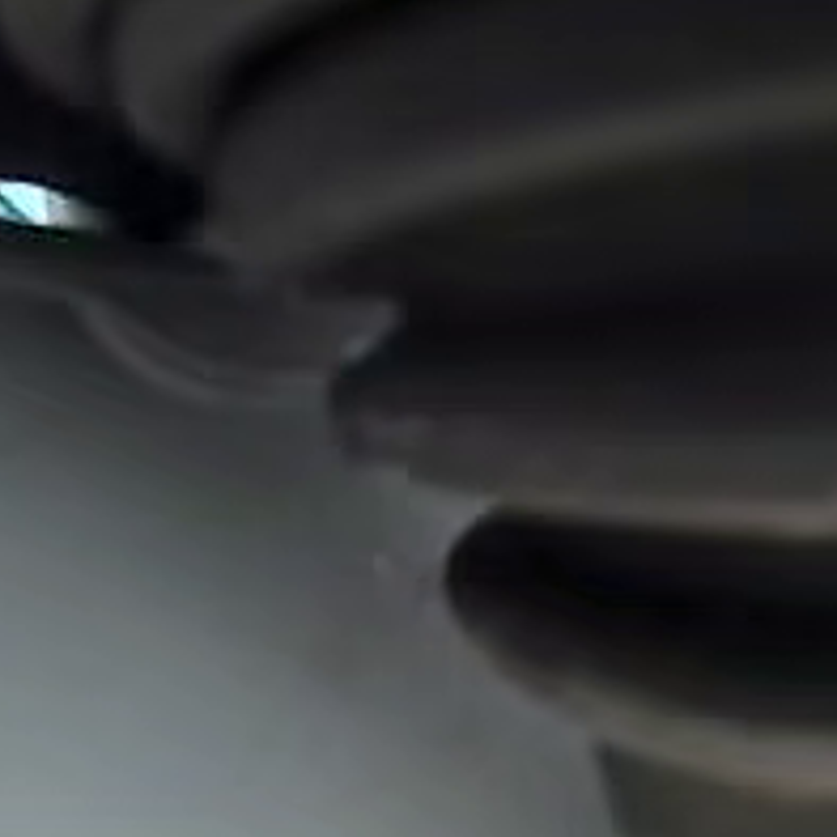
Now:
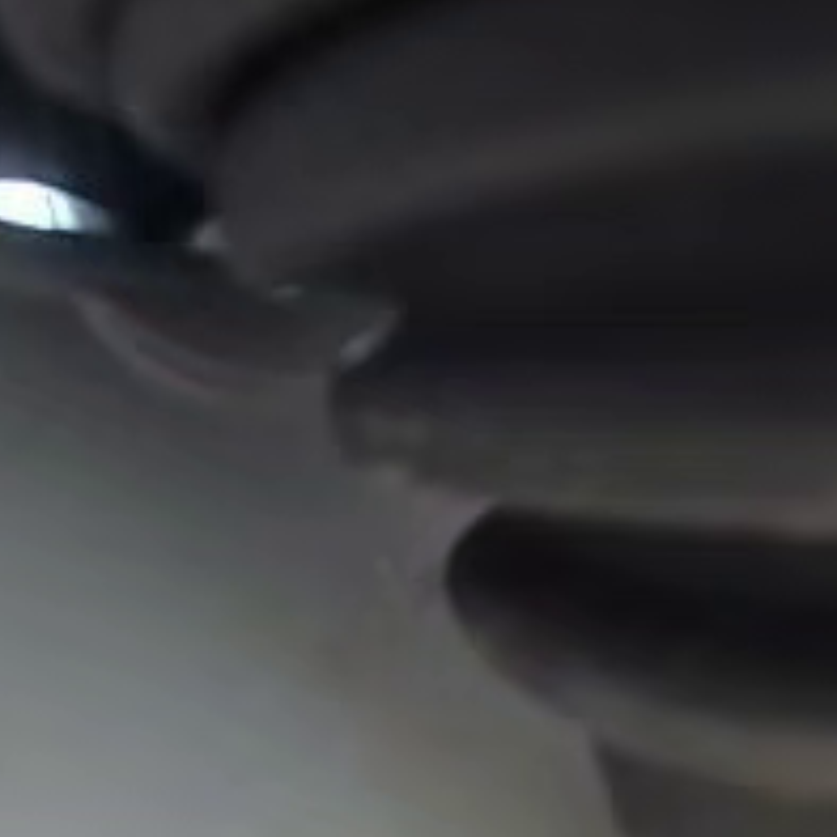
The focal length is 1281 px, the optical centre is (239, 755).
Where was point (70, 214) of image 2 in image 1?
moved
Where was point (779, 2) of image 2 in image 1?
on the gripper
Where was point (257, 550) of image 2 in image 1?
moved
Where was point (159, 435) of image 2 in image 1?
moved
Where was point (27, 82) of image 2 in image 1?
on the gripper
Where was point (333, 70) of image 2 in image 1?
on the gripper
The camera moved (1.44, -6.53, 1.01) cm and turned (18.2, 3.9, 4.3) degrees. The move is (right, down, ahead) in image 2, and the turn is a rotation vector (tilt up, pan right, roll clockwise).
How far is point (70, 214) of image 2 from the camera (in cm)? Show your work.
Same point in image 1: it moved, so can't triangulate
Depth ≈ 7.9 cm
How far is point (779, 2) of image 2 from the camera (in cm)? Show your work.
Same point in image 1: it moves with the camera, so can't triangulate
Depth ≈ 4.4 cm
